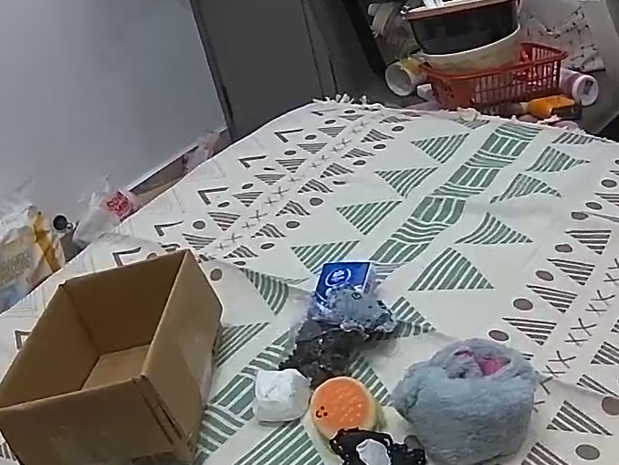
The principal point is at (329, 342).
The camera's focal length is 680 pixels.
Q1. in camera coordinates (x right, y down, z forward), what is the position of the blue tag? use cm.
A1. 0.9, -3.3, 62.8

